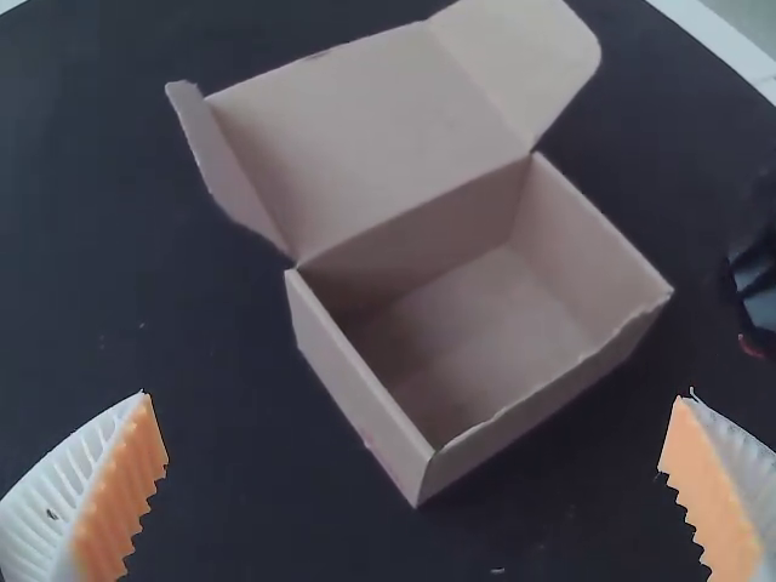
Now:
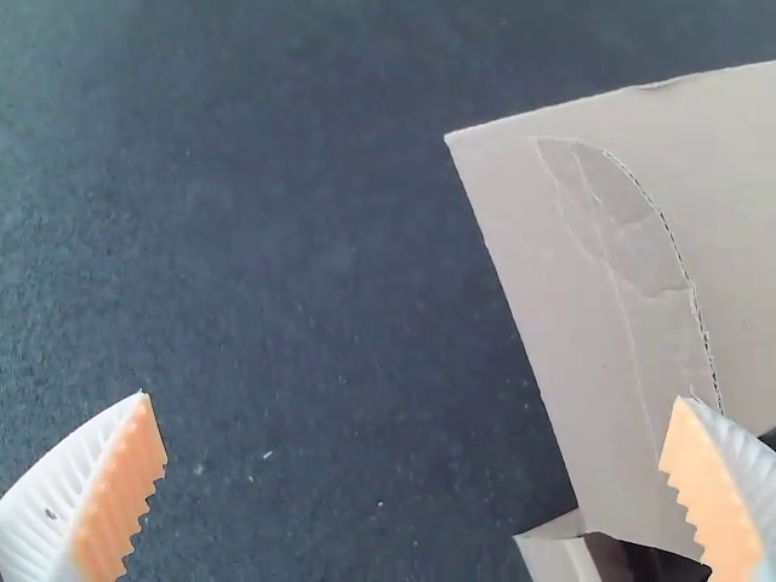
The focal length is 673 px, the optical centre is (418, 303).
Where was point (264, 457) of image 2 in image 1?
[141, 329]
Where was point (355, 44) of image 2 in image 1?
hidden
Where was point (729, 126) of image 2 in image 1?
[361, 62]
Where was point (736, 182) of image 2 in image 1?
[366, 87]
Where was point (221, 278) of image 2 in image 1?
[112, 241]
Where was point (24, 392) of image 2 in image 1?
out of view
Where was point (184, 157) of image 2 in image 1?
[87, 184]
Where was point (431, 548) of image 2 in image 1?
[245, 363]
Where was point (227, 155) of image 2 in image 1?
[111, 179]
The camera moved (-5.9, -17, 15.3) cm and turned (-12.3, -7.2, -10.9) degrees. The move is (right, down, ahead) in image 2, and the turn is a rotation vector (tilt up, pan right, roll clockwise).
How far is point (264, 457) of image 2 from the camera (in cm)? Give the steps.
Match in image 1: (141, 329)
Lens distortion: too large to triangulate
Depth by eye ≈ 27.4 cm
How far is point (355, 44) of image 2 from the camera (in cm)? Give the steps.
Match in image 1: hidden, so can't triangulate
Depth by eye ≈ 35.4 cm
